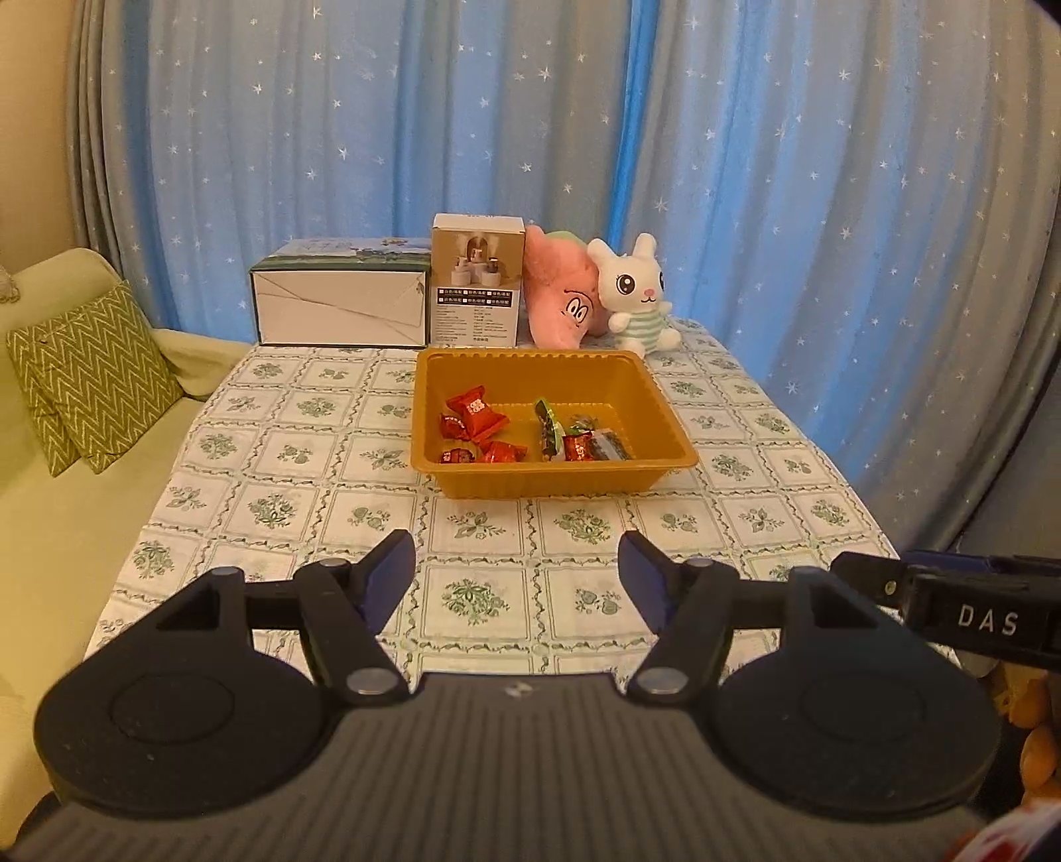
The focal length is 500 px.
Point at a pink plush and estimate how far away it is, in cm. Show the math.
Position in the image: (565, 309)
Edges: (524, 292), (597, 279)
Span in pixels = √((597 - 524)² + (292 - 279)²) = 74 px
Physical span ≈ 11.3 cm
Distance from the camera = focal length × physical span / span in pixels = 500 × 11.3 / 74 = 76.4 cm
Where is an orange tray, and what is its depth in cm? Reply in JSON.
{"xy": [609, 387], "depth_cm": 61.8}
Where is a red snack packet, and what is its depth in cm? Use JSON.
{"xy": [481, 420], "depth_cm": 54.6}
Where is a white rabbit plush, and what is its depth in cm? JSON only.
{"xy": [631, 280], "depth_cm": 69.2}
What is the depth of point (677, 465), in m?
0.450
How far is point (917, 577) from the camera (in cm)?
12.3
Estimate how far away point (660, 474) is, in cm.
47.2
